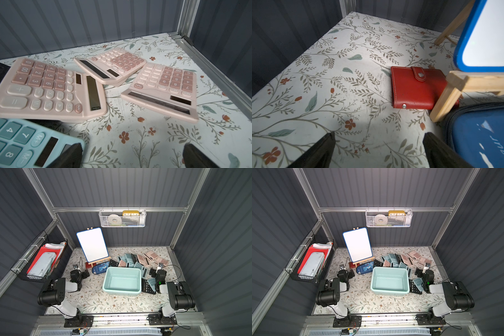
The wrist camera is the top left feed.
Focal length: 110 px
the teal calculator at [18, 146] lateral side relative to the gripper = left
TCP approach offset of the teal calculator at [18, 146] (millimeters) = 26
